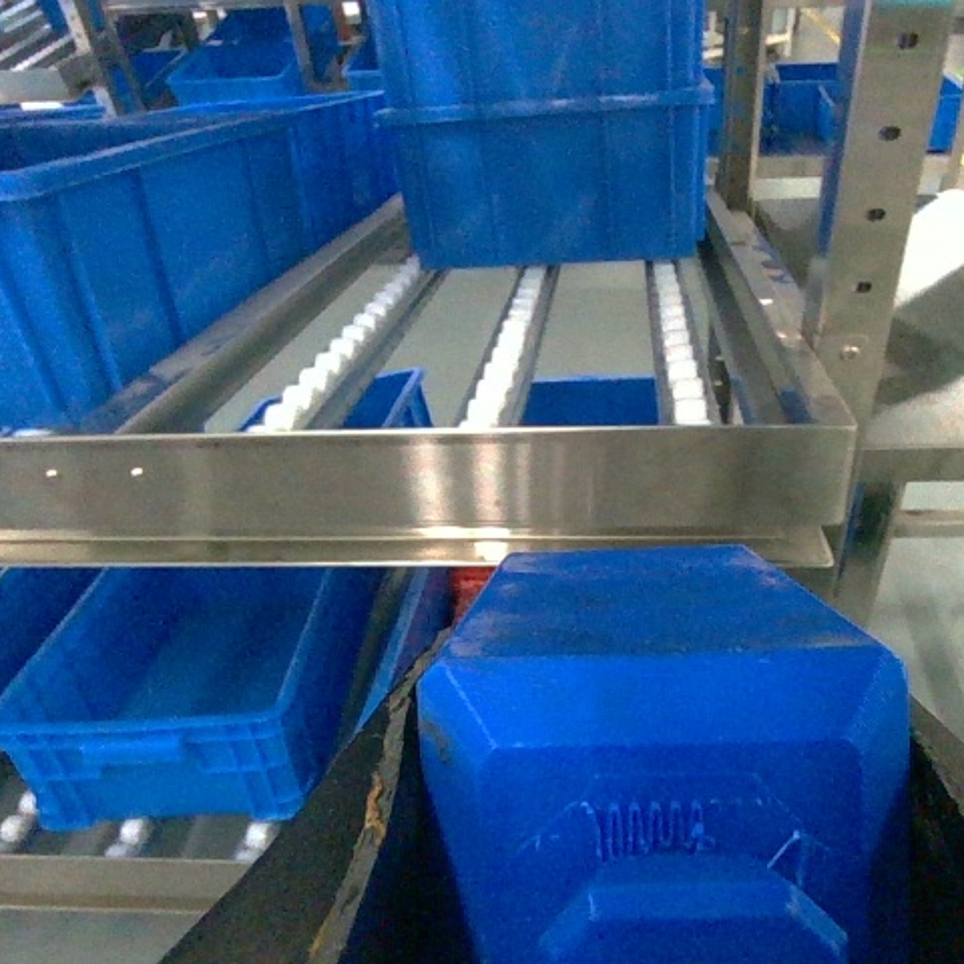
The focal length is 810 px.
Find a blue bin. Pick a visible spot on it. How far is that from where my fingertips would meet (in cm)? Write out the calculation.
Where the fingertips would meet: at (643, 680), depth ≈ 10.0 cm
Blue bin: at (665, 742), depth ≈ 6.7 cm
Ahead = object depth − fingertip depth = 6.7 − 10.0 = -3.3 cm
Right of the fingertips ≈ -0.1 cm
Down from the fingertips ≈ -0.2 cm
Distance = √(ahead² + right² + down²) = √((-3.3)² + (-0.1)² + (-0.2)²) = 3.3 cm
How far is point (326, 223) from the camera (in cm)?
101.2
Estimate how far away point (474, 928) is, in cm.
7.2
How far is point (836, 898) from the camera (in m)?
0.068
